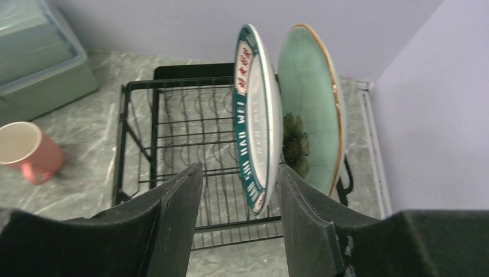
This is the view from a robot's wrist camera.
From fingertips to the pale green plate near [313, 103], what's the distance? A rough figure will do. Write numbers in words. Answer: Fourteen centimetres
